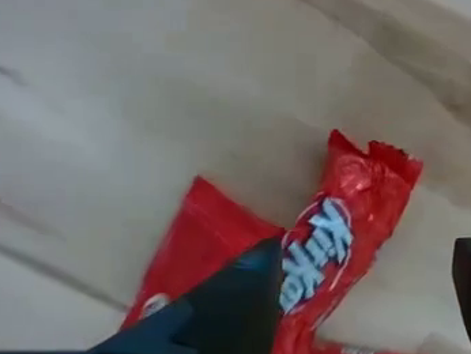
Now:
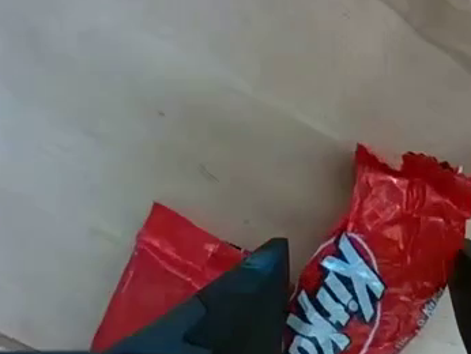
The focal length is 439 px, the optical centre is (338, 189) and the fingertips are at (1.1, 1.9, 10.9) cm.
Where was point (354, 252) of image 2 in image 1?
[335, 212]
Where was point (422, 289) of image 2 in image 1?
[378, 238]
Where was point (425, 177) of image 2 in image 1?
[384, 159]
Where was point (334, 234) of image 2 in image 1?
[318, 199]
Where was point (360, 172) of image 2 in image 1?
[338, 154]
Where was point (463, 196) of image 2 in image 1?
[411, 174]
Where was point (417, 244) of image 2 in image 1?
[377, 207]
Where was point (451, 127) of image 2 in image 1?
[407, 125]
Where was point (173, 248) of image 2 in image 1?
[207, 208]
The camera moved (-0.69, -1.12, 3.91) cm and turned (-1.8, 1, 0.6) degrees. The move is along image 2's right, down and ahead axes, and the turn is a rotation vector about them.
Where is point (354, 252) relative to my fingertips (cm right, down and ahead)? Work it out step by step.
Match in image 1: (335, 212)
Lens distortion: small
Without the rotation = (335, 212) rotated by (1.8, -1, -0.6) degrees = (328, 198)
Shift in y = 198 − 252 = -54 px
Pixels from centre = 198 − 189 = 9 px
Depth = (focal length × move down − pixels from centre × move ahead) ÷ shift = (439 × (-1.12) − 9 × 3.91) ÷ (-54) = (-491.68 − 35.19) ÷ (-54) = -526.87 ÷ (-54) = 9.8 cm
Right of the camera = (x − centre x) × depth ÷ focal length = (354 − 338) × 9.8 ÷ 439 = 0.4 cm
Down from the camera = (y − centre y) × depth ÷ focal length = (252 − 189) × 9.8 ÷ 439 = 1.4 cm
From the fingertips = (right, down, depth) − fingertips = (0.4, 1.4, 9.8) − (1.1, 1.9, 10.9) = (-0.7, -0.5, -1.1) cm
Would closing now pinch that exact spot? yes
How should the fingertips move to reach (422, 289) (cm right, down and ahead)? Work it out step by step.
Match in image 1: (378, 238)
Lens distortion: small
Without the rotation = (378, 238) rotated by (1.8, -1, -0.6) degrees = (371, 224)
Shift in y = 224 − 289 = -65 px
Pixels from centre = 224 − 189 = 35 px
Depth = (focal length × move down − pixels from centre × move ahead) ÷ shift = (439 × (-1.12) − 35 × 3.91) ÷ (-65) = (-491.68 − 136.85) ÷ (-65) = -628.53 ÷ (-65) = 9.7 cm
Right of the camera = (x − centre x) × depth ÷ focal length = (422 − 338) × 9.7 ÷ 439 = 1.9 cm
Down from the camera = (y − centre y) × depth ÷ focal length = (289 − 189) × 9.7 ÷ 439 = 2.2 cm
From the fingertips = (right, down, depth) − fingertips = (1.9, 2.2, 9.7) − (1.1, 1.9, 10.9) = (0.8, 0.3, -1.2) cm
Would closing now pinch that exact spot? yes
